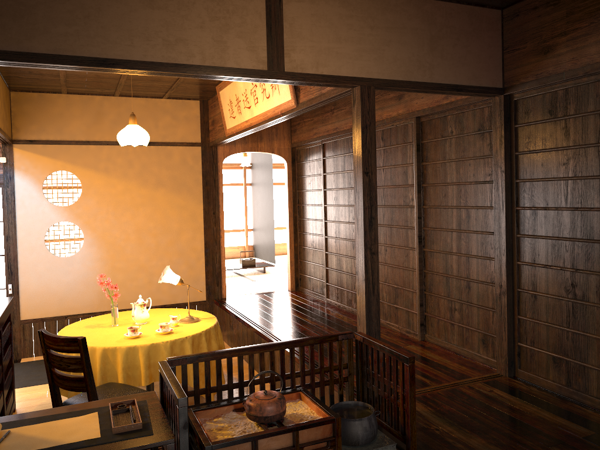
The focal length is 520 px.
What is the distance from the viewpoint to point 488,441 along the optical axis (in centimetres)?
276

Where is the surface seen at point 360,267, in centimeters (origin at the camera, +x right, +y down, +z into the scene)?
(38, 36, 326)

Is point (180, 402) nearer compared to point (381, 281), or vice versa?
point (180, 402)

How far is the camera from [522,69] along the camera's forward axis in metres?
3.50

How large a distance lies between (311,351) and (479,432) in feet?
3.35

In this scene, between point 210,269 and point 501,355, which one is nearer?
point 501,355

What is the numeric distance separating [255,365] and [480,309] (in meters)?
2.40

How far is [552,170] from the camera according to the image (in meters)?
3.38

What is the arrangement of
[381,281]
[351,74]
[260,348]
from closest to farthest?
[260,348], [351,74], [381,281]

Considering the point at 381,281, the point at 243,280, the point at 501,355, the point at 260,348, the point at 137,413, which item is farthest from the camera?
the point at 243,280

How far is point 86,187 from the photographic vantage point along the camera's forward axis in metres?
6.18

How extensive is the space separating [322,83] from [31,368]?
4576mm

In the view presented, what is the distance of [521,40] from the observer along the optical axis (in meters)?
3.50

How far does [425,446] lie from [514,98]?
237 cm

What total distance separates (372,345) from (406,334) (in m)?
2.03

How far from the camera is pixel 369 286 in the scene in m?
3.23

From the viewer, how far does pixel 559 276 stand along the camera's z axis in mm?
3361

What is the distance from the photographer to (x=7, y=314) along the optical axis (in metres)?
4.09

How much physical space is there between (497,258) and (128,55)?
2.80 m

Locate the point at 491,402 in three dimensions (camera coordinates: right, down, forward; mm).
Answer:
(1202, 1212, 3263)

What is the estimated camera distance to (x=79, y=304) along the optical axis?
243 inches

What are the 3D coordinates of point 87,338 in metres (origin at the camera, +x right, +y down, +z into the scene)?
(-1.67, 1.01, 4.08)

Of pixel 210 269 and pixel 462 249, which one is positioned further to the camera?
pixel 210 269
